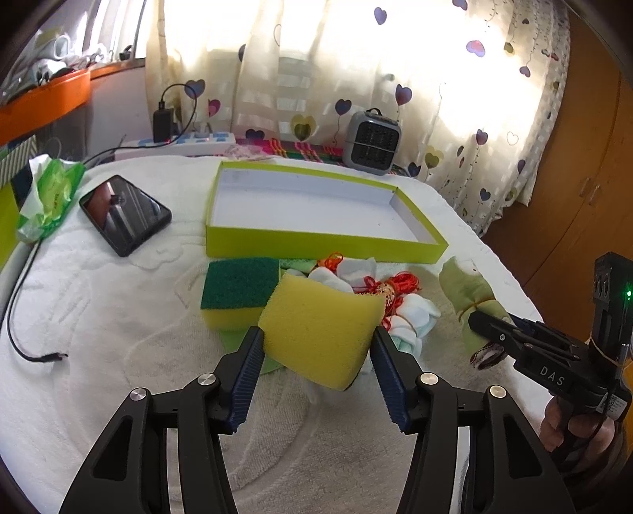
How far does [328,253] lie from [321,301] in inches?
4.51

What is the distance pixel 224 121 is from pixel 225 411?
0.572m

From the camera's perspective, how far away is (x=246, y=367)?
0.086 metres

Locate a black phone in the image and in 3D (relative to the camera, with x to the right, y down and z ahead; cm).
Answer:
[124,213], at (-21.3, -6.2, 20.6)

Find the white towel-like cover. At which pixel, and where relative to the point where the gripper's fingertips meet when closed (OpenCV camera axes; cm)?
(118, 375), offset (-13.7, 4.0, -1.5)

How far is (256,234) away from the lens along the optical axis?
0.196 meters

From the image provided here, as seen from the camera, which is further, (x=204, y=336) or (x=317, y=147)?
(x=317, y=147)

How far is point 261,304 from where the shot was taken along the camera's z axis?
153mm

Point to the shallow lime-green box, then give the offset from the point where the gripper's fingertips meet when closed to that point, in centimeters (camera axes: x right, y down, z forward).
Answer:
(328,246), offset (1.2, -5.5, 9.4)

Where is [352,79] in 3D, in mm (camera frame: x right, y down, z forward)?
(84, -436, 432)

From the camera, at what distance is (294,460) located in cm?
11.6

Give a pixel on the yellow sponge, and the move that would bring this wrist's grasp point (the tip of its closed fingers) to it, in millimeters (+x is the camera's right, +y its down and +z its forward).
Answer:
[316,328], offset (1, -7, -18)

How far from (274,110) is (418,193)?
1.201 feet

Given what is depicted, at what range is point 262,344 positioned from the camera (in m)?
0.110

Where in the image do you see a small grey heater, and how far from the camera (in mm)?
[372, 142], 449 mm

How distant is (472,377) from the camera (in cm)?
18.5

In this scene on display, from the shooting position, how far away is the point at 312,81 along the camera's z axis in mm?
432

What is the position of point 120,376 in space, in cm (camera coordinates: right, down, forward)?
(-13.5, 7.5, 11.6)

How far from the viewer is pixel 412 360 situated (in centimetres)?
8.6

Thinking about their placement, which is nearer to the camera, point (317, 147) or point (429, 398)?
point (429, 398)

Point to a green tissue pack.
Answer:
[49,194]

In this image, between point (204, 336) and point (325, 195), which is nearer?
point (204, 336)

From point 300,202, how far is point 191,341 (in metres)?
0.217
